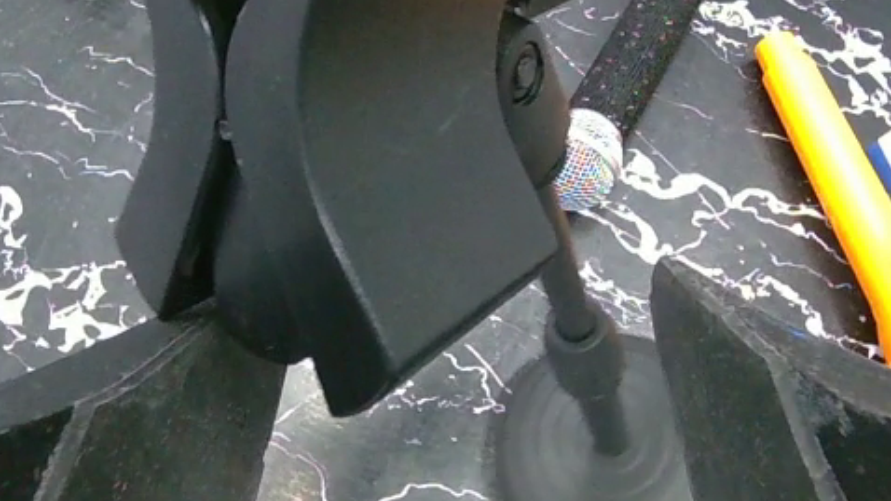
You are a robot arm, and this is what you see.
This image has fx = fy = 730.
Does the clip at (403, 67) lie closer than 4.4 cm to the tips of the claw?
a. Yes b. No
b
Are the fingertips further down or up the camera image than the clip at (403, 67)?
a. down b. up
a
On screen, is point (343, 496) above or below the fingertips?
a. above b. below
b
